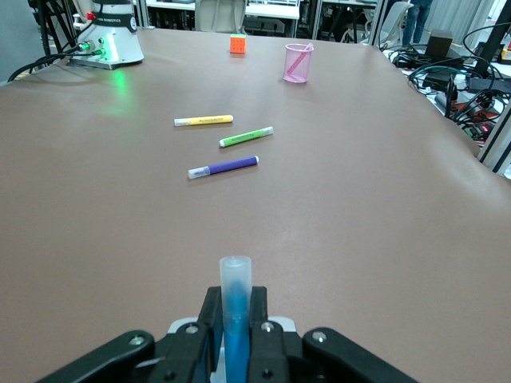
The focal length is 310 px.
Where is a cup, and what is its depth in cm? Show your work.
Position in the image: (299, 53)
Endpoints: (285, 62), (309, 63)
Span in pixels = √((309 - 285)² + (63 - 62)²) = 24 px
Real span ≈ 7.4 cm
Depth = focal length · real span / span in pixels = 310 · 7.4 / 24 = 95.6 cm
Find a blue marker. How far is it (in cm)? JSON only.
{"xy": [235, 267], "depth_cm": 14.5}
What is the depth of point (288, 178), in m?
0.546
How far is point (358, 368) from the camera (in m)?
0.093
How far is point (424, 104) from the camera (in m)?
0.912
